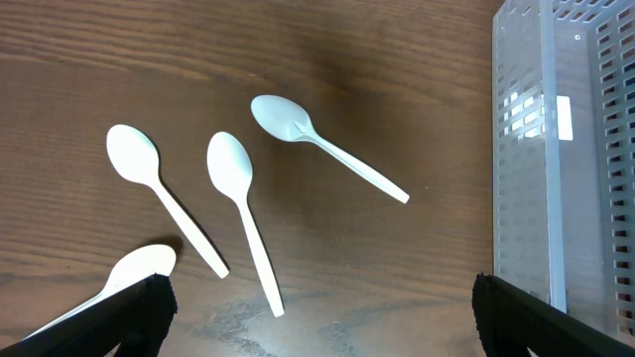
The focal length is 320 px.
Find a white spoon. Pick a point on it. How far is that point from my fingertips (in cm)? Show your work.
Where the fingertips would meet: at (316, 293), depth ≈ 9.5 cm
White spoon: at (230, 169), depth ≈ 28.5 cm
Forward = object depth − fingertip depth = 28.5 − 9.5 = 19.0 cm
Right of the fingertips ≈ -7.8 cm
Down from the fingertips ≈ -4.3 cm
Distance = √(forward² + right² + down²) = √(19.0² + (-7.8)² + (-4.3)²) = 21.0 cm
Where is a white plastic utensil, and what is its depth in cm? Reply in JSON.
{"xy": [133, 154], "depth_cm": 28.4}
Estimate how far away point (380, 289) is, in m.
0.28
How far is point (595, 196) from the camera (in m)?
0.30
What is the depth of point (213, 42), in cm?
30.8
